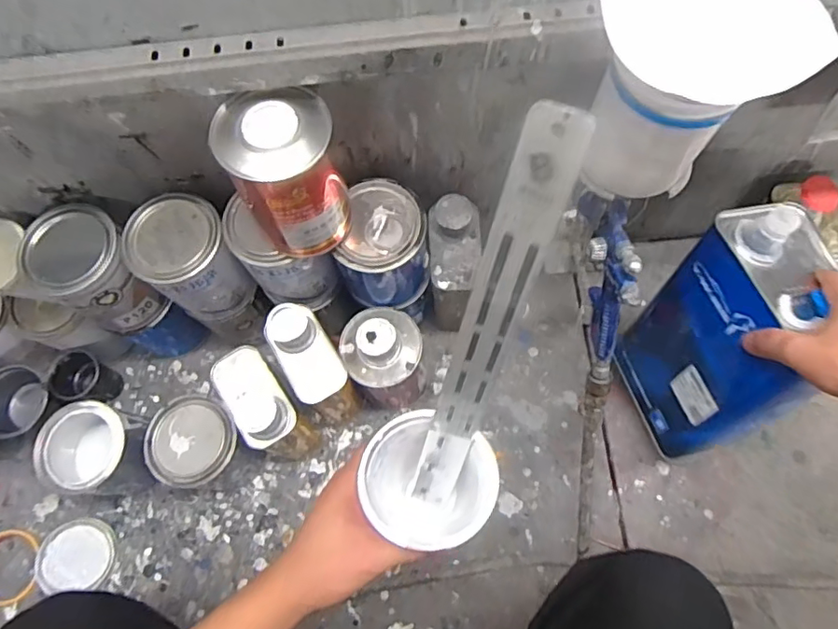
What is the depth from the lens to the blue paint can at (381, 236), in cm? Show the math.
Edge pixels: (381, 178), (381, 307)
Physical size parallel to the image plane ≈ 15.2 cm
Apparent size = 307 - 178 = 129 px
Focal length ≈ 560 px
Depth = focal length · physical size / apparent size = 560 · 15.2 / 129 = 66.0 cm
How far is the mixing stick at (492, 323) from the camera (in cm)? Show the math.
Edge pixels: (566, 106), (433, 504)
Physical size parallel to the image plane ≈ 26.4 cm
Apparent size = √((566 - 433)² + (504 - 106)²) = 420 px
Depth = focal length · physical size / apparent size = 560 · 26.4 / 420 = 35.2 cm
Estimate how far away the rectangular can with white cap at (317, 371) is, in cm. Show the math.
Edge pixels: (279, 304), (342, 423)
Physical size parallel to the image plane ≈ 17.1 cm
Apparent size = √((342 - 279)² + (423 - 304)²) = 135 px
Depth = focal length · physical size / apparent size = 560 · 17.1 / 135 = 70.9 cm
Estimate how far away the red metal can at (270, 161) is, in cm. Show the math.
Edge pixels: (295, 86), (295, 256)
Physical size parallel to the image plane ≈ 16.1 cm
Apparent size = 256 - 86 = 170 px
Depth = focal length · physical size / apparent size = 560 · 16.1 / 170 = 53.0 cm
